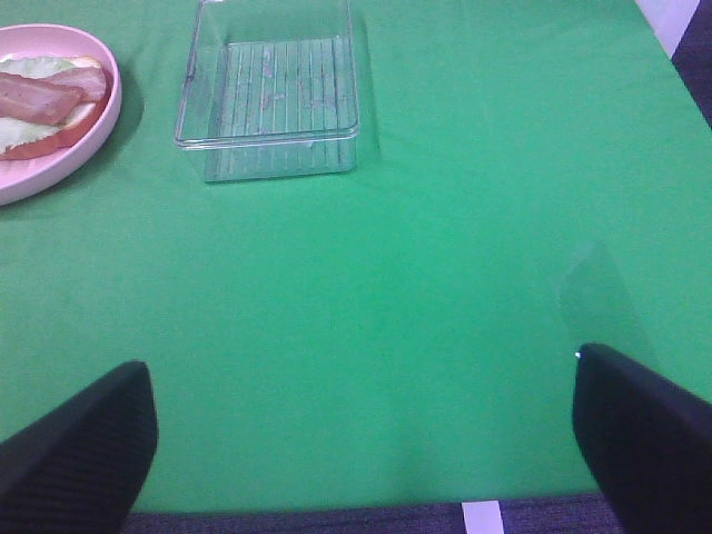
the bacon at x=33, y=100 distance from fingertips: 44.6 cm
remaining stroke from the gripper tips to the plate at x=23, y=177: 29.9 cm
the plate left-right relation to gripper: left
